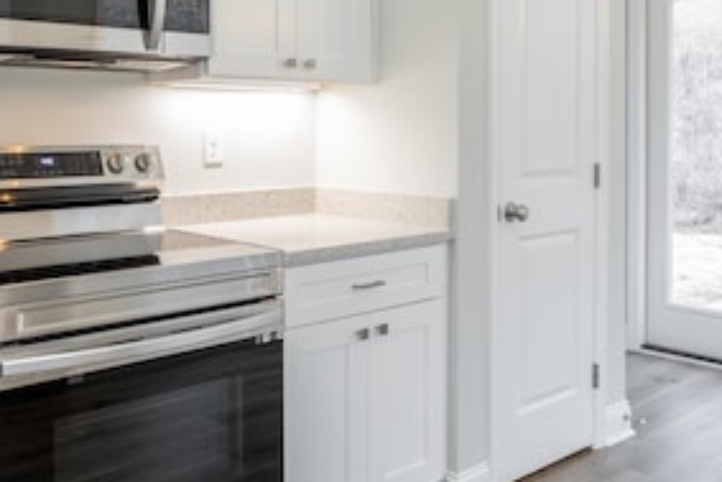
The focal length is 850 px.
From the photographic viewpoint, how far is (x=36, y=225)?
2360mm

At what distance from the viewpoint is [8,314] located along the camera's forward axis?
171 centimetres

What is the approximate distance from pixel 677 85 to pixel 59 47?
3547 mm

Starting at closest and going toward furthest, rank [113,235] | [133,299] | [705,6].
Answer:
[133,299] < [113,235] < [705,6]

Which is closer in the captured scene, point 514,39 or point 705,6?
point 514,39

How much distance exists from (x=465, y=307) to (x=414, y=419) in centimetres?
40

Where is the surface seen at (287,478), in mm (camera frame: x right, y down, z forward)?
(-212, 646, 2412)

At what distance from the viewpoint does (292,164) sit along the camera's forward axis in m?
3.17

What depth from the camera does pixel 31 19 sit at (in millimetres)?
2039

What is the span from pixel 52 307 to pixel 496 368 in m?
1.70

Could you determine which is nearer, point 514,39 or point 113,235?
point 113,235

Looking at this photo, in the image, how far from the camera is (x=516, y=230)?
121 inches

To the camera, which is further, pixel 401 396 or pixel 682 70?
pixel 682 70

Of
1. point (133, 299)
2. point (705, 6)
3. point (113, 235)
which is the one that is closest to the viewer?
point (133, 299)

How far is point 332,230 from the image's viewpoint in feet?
9.10

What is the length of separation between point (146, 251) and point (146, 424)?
48 cm

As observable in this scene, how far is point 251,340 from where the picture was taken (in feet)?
7.25

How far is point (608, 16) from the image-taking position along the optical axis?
3.38 metres

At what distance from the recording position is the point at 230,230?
2787 mm

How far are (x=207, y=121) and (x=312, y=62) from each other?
0.43 meters

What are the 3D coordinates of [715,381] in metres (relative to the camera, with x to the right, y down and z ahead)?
(1.70, 0.66, 4.40)

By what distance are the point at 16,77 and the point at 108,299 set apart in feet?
2.99

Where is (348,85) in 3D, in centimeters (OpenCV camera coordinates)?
(-5, -56, 299)
